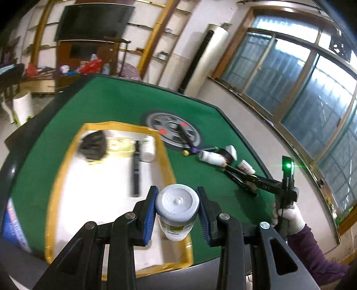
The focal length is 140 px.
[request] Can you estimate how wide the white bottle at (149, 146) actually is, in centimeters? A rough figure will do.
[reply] 4 cm
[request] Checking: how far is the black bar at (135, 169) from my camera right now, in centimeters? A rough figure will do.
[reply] 26 cm
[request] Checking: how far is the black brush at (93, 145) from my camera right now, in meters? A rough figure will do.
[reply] 0.23 m
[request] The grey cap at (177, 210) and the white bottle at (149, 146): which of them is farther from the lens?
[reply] The white bottle
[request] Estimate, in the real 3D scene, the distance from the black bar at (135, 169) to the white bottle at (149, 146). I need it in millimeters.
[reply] 65 mm
